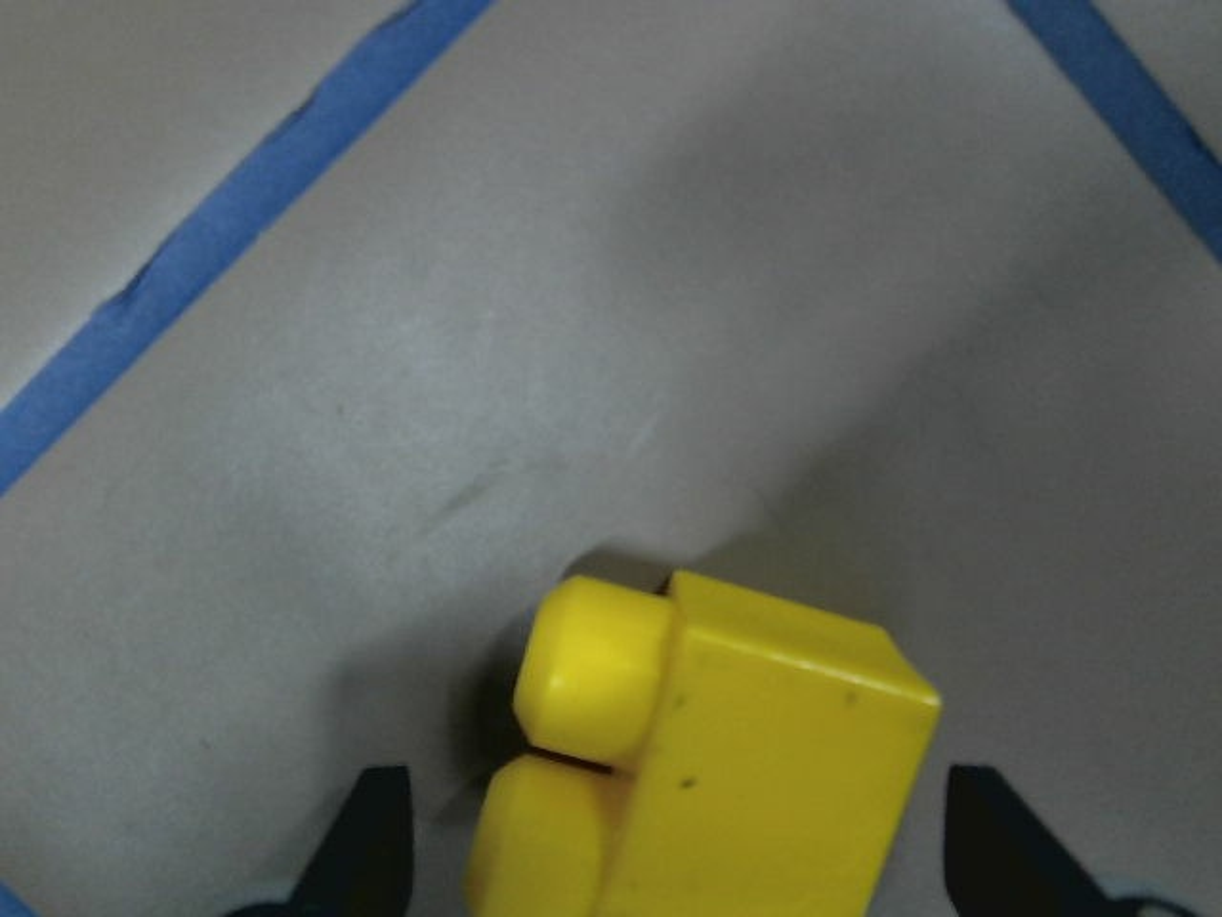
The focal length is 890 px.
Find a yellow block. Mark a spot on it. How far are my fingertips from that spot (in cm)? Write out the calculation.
Where the fingertips would meet: pixel (684, 779), depth ≈ 16.0 cm
Yellow block: pixel (745, 730), depth ≈ 12.2 cm
Ahead = object depth - fingertip depth = 12.2 - 16.0 = -3.8 cm
Right of the fingertips ≈ 0.5 cm
Down from the fingertips ≈ -2.0 cm
Straight-line distance = √(ahead² + right² + down²) = √((-3.8)² + 0.5² + (-2.0)²) = 4.3 cm
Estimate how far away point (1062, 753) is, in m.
0.15
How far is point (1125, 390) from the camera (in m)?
0.15
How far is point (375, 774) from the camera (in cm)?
13.9
